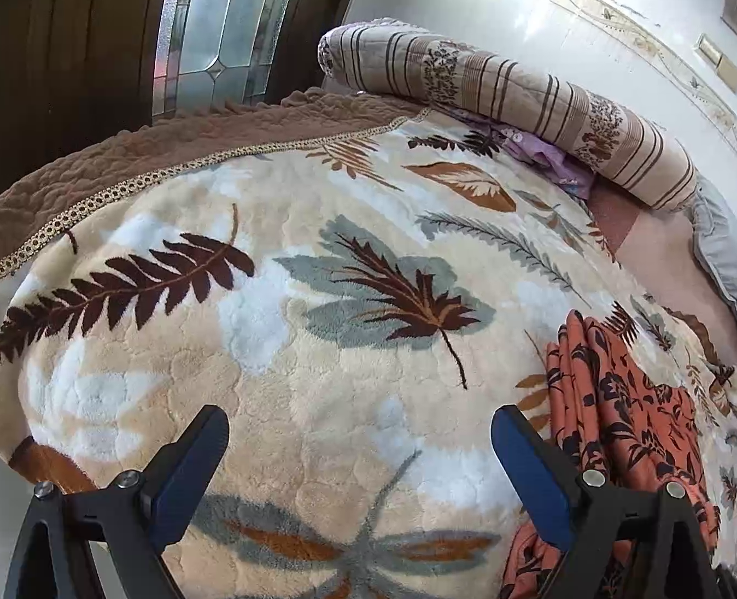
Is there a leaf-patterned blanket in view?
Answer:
yes
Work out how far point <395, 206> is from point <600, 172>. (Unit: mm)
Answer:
465
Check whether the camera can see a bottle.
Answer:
no
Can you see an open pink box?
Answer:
no
